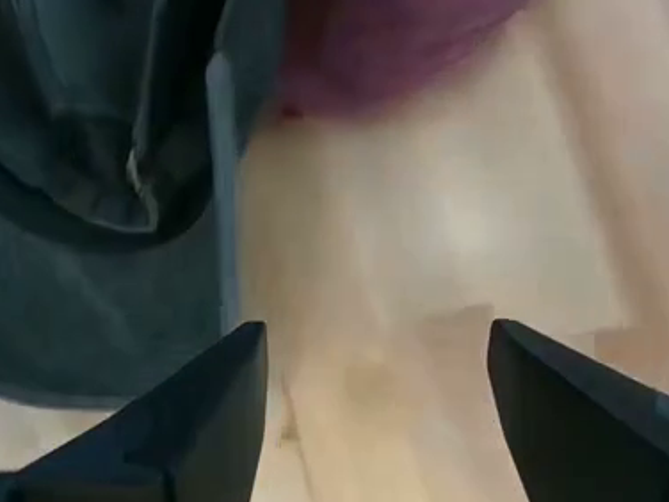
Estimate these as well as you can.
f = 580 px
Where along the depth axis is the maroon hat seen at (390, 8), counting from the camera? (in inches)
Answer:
I'd say 8.3 inches.
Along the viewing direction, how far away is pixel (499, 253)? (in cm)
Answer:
Depth: 21.8 centimetres.
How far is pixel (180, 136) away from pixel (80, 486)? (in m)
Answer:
The distance is about 0.198 metres.
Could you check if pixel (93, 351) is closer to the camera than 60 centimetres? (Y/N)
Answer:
Y
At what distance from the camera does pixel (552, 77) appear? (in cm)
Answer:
I'd say 22.7 centimetres.
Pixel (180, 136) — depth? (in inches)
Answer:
The depth is 8.9 inches.
